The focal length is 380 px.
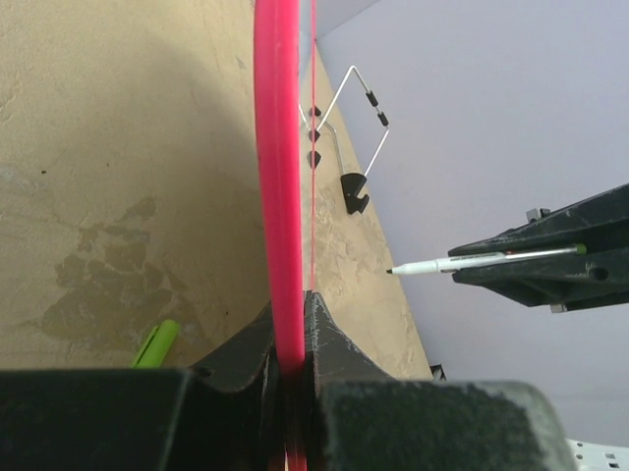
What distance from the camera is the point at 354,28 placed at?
0.78m

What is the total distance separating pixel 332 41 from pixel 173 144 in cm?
61.9

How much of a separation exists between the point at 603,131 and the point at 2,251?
0.77 metres

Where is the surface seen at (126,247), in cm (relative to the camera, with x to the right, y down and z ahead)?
(-12.3, 0.6, 24.1)

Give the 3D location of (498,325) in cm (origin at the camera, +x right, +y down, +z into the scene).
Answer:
(32.9, 16.0, 70.5)

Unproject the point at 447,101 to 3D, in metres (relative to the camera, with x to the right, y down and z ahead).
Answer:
(0.238, -0.258, 0.715)

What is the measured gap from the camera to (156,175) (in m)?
0.28

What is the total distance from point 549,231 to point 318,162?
0.39 m

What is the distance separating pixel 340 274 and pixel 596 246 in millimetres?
310

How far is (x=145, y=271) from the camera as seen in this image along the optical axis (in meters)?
0.25

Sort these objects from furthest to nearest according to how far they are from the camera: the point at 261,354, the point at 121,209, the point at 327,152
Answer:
the point at 327,152, the point at 121,209, the point at 261,354

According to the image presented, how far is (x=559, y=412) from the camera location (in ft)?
2.20

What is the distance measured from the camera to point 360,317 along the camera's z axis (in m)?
0.52

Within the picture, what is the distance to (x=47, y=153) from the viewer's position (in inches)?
8.53

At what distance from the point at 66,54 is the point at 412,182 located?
0.61m

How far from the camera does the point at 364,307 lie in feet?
1.78

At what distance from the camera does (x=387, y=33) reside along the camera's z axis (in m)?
0.76

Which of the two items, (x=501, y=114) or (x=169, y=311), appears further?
(x=501, y=114)

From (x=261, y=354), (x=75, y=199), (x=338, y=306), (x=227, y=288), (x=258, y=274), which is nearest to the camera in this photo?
(x=261, y=354)

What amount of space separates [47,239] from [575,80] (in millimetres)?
757

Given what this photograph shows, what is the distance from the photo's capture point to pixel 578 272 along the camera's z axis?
0.22 meters

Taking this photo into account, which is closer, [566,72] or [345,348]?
[345,348]
